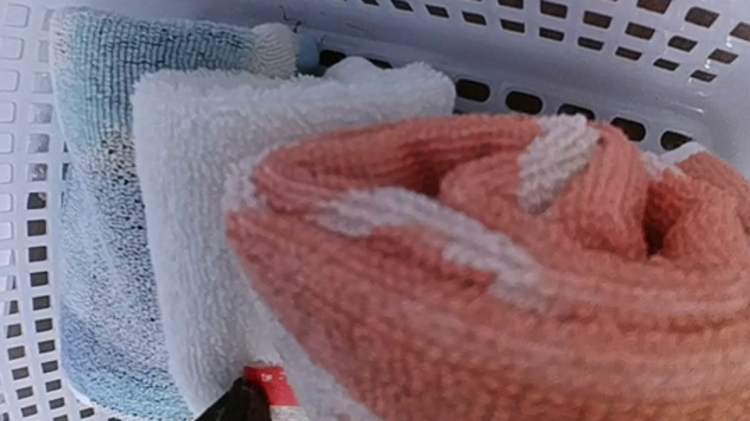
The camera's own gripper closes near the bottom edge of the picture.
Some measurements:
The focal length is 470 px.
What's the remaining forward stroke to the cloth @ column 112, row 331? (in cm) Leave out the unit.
1.7

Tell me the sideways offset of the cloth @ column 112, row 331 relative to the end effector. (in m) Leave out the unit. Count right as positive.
-0.091

